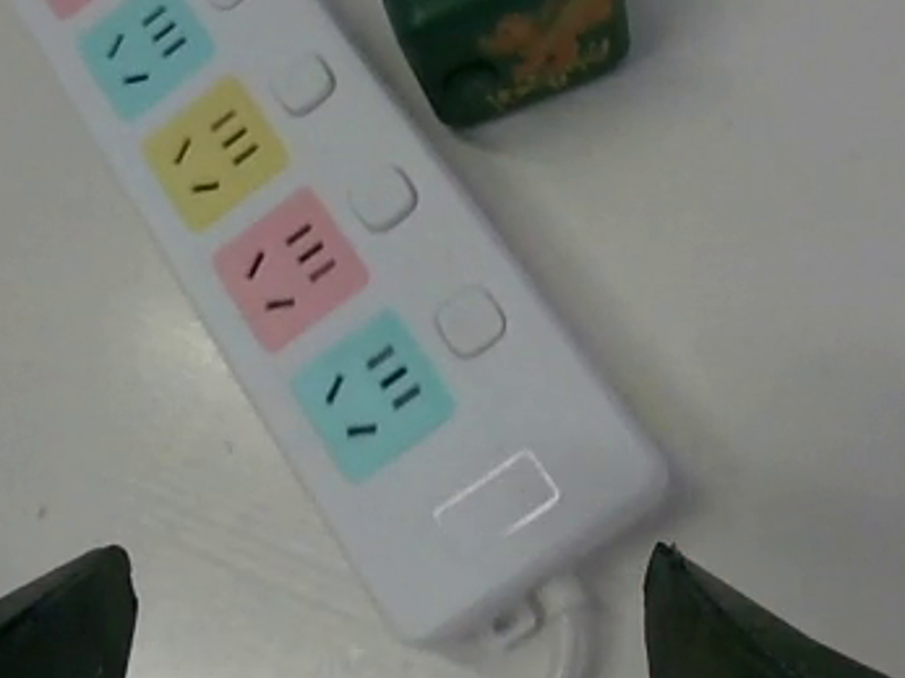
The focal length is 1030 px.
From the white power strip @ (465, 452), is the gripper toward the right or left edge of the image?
left
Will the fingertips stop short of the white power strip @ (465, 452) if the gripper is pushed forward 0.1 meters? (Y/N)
N
